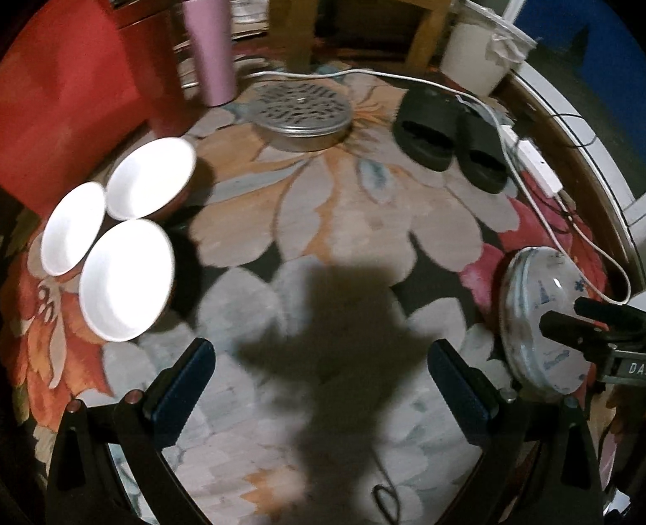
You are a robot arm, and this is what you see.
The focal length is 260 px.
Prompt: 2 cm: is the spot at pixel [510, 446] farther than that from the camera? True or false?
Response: True.

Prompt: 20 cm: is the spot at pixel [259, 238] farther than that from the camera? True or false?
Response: True.

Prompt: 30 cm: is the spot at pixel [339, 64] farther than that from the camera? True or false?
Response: True.

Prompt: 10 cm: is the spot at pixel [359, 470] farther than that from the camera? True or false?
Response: True.

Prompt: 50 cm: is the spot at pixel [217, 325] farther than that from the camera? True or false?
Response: False.

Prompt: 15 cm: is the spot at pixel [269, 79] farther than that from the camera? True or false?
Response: True.

